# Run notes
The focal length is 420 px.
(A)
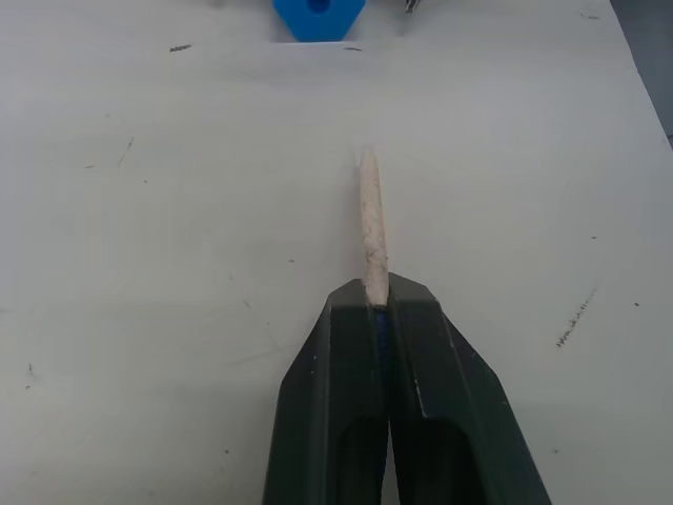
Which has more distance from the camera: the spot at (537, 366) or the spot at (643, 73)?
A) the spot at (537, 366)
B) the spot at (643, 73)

B)

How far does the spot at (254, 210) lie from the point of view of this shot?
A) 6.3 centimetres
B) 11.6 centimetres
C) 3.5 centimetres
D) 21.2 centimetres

B)

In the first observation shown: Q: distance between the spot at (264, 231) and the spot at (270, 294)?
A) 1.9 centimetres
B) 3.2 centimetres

A)

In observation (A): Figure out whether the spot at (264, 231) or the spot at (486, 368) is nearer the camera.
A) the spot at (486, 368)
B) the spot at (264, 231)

A)

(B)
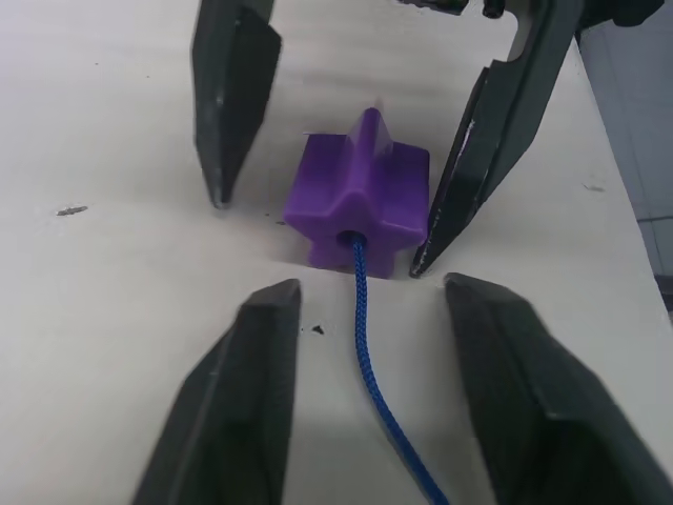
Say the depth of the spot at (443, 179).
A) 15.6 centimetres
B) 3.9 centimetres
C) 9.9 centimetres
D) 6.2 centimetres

C)

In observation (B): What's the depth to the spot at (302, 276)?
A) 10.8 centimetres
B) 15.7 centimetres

A)

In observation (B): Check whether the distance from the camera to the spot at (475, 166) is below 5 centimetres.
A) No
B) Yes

A)

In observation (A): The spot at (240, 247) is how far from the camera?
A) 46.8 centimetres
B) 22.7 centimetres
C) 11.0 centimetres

C)

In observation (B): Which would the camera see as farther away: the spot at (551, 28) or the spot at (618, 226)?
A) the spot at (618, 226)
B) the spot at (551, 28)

A)

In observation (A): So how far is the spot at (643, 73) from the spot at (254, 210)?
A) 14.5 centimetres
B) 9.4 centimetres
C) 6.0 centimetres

A)

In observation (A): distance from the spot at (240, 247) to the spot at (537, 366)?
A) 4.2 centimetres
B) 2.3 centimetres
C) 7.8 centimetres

C)

